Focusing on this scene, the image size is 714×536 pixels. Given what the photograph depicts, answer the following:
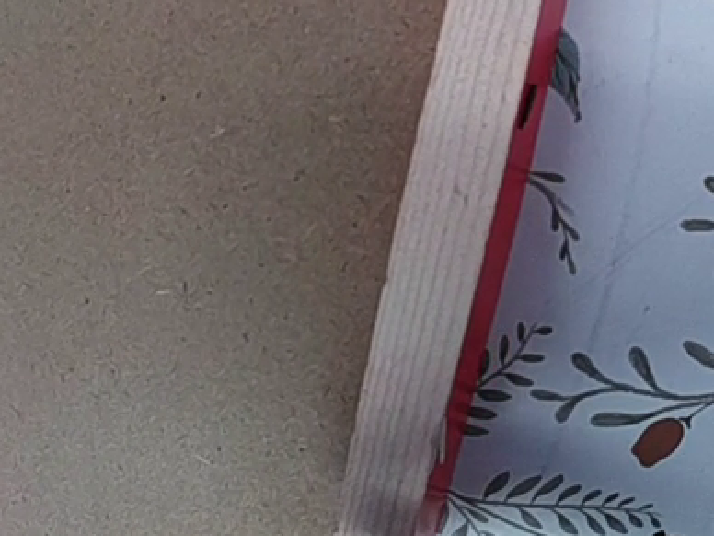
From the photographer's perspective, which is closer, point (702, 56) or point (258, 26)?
point (702, 56)

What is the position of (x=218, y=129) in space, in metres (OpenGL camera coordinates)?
(-0.031, 0.030, -0.133)

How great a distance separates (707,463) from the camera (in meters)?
0.100

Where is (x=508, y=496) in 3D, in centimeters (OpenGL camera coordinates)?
(3.0, -4.6, -11.8)

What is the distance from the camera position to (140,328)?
0.146 metres

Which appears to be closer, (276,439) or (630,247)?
(630,247)

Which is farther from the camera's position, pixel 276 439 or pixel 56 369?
pixel 56 369

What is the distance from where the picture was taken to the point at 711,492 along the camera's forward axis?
0.100m

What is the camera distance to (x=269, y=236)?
0.129m

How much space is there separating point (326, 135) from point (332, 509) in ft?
0.254

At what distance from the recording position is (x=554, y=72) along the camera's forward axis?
108mm

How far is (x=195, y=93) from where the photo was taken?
0.135 meters

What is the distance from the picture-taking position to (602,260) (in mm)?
107

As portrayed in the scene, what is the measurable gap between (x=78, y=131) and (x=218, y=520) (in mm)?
104

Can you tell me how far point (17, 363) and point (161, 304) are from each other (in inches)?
2.62

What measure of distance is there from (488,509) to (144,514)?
0.299 feet

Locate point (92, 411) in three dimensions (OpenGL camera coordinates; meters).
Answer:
(-0.071, -0.038, -0.156)

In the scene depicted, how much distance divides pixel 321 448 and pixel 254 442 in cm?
1.7

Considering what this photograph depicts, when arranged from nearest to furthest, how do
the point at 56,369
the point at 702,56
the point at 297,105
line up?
the point at 702,56 < the point at 297,105 < the point at 56,369

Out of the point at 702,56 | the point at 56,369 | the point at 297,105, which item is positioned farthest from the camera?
the point at 56,369

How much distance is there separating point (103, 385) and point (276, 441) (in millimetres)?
54

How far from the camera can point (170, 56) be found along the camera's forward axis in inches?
5.39

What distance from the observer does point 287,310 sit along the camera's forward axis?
129 mm
